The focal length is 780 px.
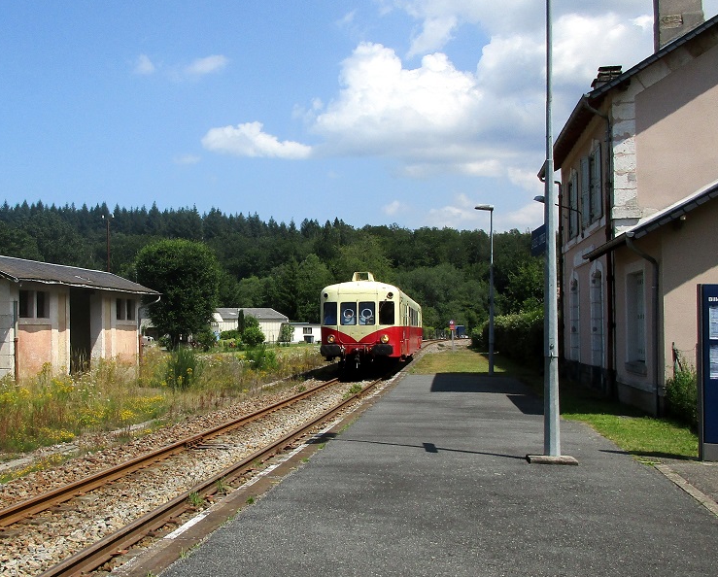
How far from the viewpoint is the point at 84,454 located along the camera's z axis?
10.8 metres

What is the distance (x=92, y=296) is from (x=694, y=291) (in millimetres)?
18205

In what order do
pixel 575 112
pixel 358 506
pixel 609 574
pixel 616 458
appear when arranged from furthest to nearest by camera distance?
pixel 575 112 > pixel 616 458 > pixel 358 506 > pixel 609 574

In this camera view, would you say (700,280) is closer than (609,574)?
No

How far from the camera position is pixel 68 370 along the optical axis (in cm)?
2009

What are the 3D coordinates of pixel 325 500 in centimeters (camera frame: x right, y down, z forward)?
(-31, 201, 733)

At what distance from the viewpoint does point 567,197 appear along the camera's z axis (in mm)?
22881

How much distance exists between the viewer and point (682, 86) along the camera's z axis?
1559 centimetres

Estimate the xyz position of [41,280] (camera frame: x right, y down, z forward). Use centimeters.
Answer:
(-822, -21, 1995)

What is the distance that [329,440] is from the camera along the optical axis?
1120cm

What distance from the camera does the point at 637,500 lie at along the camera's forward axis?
7.39 metres

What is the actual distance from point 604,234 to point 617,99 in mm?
2874

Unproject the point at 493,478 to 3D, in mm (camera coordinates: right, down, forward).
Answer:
(1444, 2048, 8368)

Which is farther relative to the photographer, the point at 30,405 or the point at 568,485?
the point at 30,405

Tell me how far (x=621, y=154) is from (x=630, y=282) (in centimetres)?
261

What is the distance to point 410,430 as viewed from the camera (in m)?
12.2

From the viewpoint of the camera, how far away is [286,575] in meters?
5.20

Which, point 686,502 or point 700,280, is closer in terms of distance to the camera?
point 686,502

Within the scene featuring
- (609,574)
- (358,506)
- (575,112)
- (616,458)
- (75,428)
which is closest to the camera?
(609,574)

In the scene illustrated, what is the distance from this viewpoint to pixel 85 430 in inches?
505

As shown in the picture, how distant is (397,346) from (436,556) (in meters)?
18.5

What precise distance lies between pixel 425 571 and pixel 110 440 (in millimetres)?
7889

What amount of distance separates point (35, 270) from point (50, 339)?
78.1 inches
